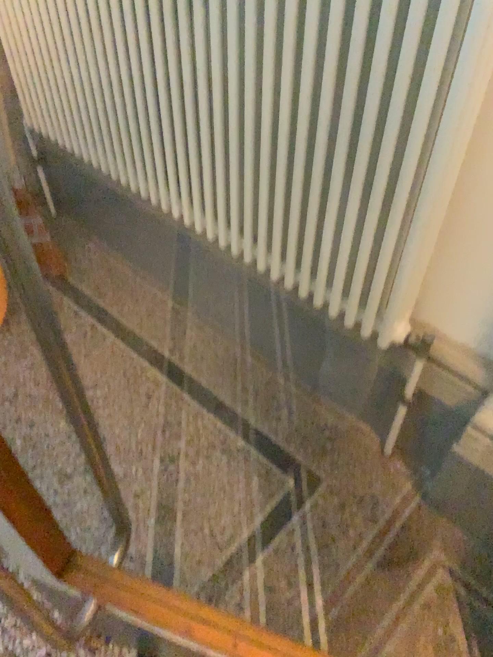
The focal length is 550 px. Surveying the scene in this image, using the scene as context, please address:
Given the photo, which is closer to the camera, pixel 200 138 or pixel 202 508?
pixel 200 138

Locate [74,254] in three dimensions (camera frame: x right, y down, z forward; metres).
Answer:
(-0.65, -0.26, 2.07)

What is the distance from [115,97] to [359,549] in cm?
130

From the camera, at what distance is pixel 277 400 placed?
1.63 m

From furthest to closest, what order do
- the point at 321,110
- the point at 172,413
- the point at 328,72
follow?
the point at 172,413
the point at 321,110
the point at 328,72

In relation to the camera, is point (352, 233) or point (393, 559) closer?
point (352, 233)

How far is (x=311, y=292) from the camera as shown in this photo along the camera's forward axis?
1277 mm

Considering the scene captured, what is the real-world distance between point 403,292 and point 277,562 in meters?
0.72

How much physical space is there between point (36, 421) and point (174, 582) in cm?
62

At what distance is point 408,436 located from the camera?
4.90ft

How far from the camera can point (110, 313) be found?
1.89m

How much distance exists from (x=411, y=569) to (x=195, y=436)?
650 millimetres

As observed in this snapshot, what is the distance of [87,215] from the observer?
2152 mm

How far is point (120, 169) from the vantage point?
64.8 inches

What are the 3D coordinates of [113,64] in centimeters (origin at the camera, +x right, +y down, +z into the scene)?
(-32, -63, 134)

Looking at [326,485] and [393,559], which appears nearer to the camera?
[393,559]

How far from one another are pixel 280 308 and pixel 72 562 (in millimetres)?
885

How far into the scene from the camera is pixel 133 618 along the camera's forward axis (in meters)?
0.90

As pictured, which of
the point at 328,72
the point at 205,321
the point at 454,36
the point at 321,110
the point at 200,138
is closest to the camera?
the point at 454,36

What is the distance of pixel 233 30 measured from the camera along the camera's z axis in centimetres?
103

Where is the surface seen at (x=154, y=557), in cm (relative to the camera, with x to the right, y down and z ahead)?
(-22, 58, 134)

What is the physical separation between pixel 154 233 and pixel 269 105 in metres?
0.87

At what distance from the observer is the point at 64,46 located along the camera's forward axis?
1446 millimetres
